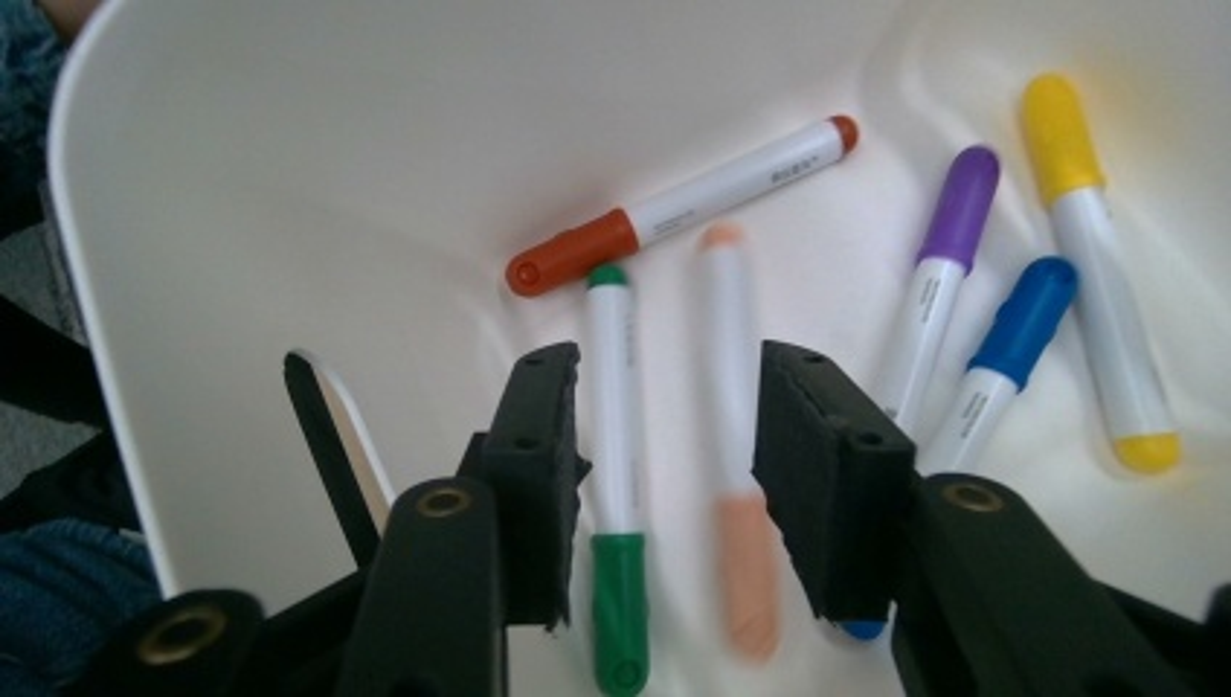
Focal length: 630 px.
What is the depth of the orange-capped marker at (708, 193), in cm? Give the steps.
Physical size ≈ 13.3 cm
Edges: (508, 284), (854, 127)
Size in the image = √((854 - 508)² + (284 - 127)²) = 380 px
Depth = focal length · physical size / size in the image = 630 · 13.3 / 380 = 22.1 cm
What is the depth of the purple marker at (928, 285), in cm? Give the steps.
Physical size ≈ 1.4 cm
Edges: (912, 280), (956, 294)
Size in the image = √((956 - 912)² + (294 - 280)²) = 46 px
Depth = focal length · physical size / size in the image = 630 · 1.4 / 46 = 19.2 cm
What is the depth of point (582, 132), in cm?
17.9
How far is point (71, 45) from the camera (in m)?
0.228
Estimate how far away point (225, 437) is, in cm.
9.5
